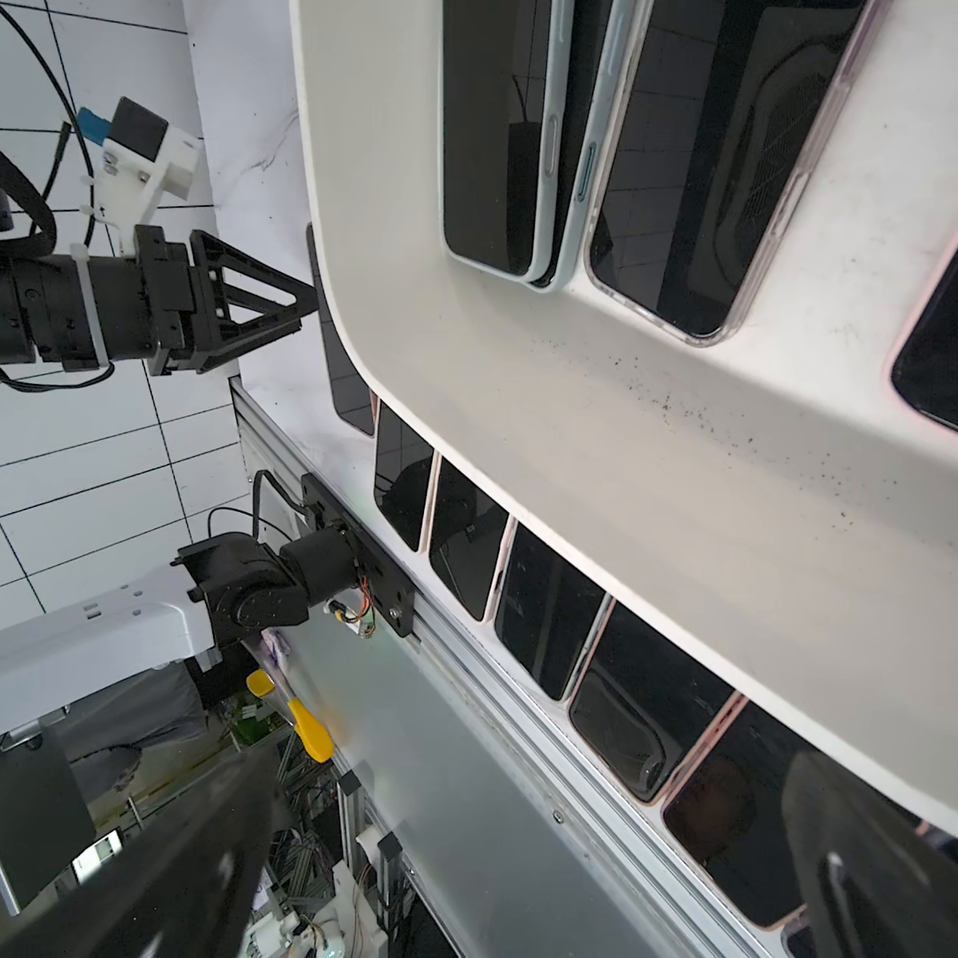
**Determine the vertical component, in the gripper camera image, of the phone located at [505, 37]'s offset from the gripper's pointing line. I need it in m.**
Up by 0.142 meters

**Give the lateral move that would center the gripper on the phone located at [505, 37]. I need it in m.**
Left by 0.013 meters

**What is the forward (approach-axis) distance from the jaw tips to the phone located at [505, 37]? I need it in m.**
0.213 meters

